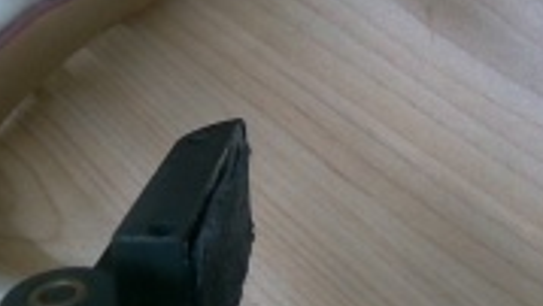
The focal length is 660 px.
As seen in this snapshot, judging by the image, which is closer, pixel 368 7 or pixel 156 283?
pixel 156 283

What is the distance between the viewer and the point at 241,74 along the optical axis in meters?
0.171

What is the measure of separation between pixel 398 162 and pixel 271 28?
48mm

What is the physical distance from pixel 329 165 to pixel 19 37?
77 mm

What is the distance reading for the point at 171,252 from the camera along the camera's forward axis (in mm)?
72

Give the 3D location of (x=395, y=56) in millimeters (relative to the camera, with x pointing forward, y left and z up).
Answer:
(167, -32, 25)

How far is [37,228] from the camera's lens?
17.2 centimetres

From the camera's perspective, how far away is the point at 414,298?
16.0cm

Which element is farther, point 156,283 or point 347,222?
point 347,222

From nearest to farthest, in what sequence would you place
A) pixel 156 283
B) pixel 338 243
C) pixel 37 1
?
1. pixel 156 283
2. pixel 37 1
3. pixel 338 243

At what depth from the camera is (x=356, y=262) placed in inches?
6.39

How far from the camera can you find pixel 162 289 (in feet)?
0.239

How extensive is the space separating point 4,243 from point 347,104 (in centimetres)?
9.1

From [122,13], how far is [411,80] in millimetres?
72

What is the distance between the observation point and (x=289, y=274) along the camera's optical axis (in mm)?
164

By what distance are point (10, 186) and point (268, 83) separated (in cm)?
6.9

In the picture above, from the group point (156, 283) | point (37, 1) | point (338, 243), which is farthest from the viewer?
point (338, 243)

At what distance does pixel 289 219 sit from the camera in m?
0.165

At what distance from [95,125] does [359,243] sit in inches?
2.87

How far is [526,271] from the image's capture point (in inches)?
6.22

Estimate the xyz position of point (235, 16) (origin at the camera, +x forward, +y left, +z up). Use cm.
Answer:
(17.3, 0.9, 3.6)

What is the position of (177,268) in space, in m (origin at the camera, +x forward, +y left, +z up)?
(0.072, 0.010, -0.012)

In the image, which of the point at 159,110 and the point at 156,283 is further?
the point at 159,110
